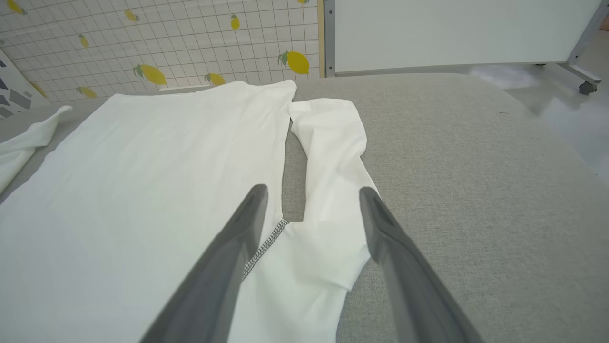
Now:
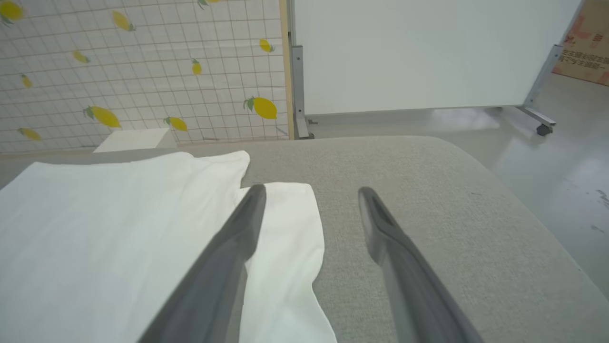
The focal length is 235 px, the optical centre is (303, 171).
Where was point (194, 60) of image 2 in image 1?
[233, 15]
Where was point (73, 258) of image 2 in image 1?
[167, 149]
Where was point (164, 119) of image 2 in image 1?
[205, 76]
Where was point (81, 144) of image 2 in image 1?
hidden
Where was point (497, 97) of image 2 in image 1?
[539, 52]
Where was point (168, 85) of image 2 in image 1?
[209, 41]
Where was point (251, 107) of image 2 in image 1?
[285, 62]
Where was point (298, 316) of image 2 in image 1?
[347, 181]
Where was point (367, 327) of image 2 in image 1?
[402, 189]
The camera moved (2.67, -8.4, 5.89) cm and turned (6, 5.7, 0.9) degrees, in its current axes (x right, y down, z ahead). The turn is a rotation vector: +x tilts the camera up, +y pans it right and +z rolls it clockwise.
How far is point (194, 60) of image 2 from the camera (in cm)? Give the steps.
In image 1: (233, 15)
Lens distortion: small
Corrected for the turn = (233, 15) rotated by (-6, -5.7, -0.9) degrees = (210, 45)
Disparity in x = 210 - 194 = 16 px
Pixels from centre = 210 - 303 = -93 px
Depth = (focal length × move right - pixels from centre × move ahead) / disparity = (235 × 2.67 - (-93) × 5.89) / 16 = (627.45 - (-547.77)) / 16 = 1175.22 / 16 = 73.5 cm
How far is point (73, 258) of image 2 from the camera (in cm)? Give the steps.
In image 1: (167, 149)
Lens distortion: too large to triangulate
Depth by eye ≈ 23.0 cm
